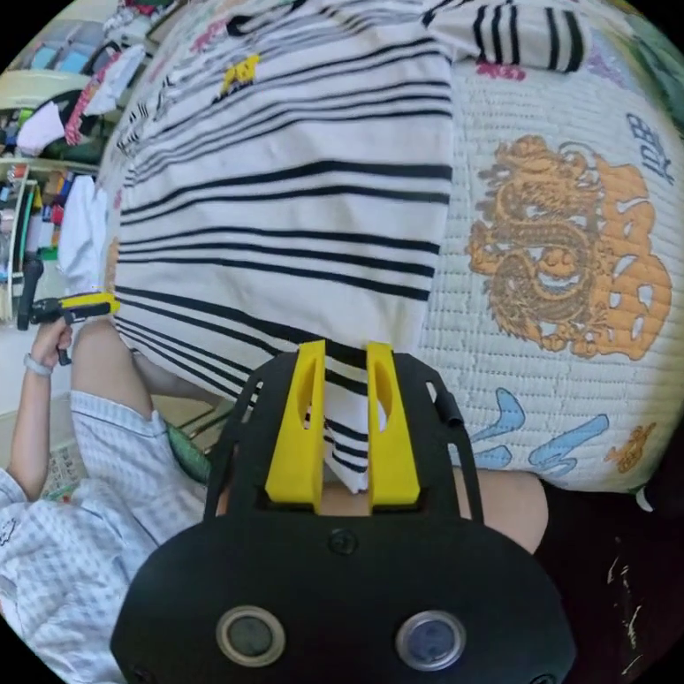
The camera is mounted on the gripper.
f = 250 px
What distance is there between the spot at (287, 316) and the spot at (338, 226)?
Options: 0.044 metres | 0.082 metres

0.082 metres

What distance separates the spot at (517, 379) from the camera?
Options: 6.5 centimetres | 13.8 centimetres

13.8 centimetres

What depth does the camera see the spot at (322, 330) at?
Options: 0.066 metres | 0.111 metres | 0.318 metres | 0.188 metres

0.188 metres

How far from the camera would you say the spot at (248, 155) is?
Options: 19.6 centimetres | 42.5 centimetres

19.6 centimetres

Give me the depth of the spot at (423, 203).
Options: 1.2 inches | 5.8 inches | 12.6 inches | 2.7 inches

5.8 inches

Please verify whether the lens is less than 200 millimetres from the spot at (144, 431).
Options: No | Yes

No

